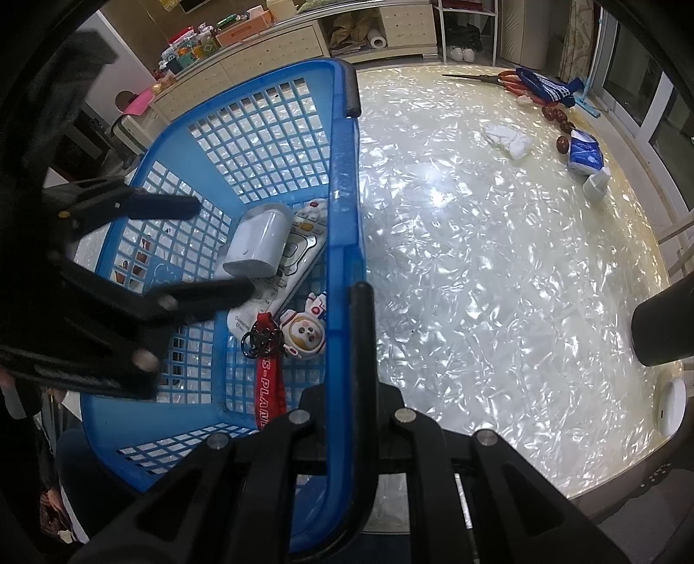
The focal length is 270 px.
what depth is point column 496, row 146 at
0.234 m
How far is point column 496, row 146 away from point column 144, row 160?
0.355 m
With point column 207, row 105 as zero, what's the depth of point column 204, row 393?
0.047 m
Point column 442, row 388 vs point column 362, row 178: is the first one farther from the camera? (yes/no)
no
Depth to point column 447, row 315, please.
0.198 m
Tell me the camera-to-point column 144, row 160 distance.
0.152 m
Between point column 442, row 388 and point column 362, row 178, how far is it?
0.213 m
